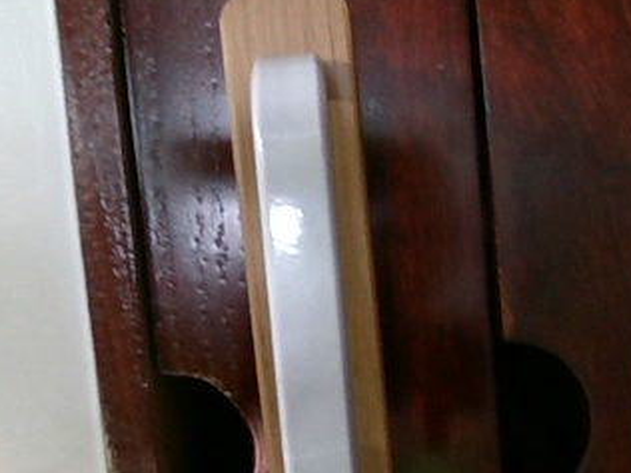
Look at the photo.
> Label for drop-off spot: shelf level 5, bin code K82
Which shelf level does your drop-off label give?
The label gives shelf level 5.
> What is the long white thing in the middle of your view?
A handle.
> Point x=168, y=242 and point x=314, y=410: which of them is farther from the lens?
Point x=168, y=242
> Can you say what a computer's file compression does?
It makes files take up less storage space.
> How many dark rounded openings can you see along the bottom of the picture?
Two openings.
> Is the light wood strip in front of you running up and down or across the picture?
The light wood strip is running up and down.
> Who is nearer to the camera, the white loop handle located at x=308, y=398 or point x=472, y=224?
The white loop handle located at x=308, y=398
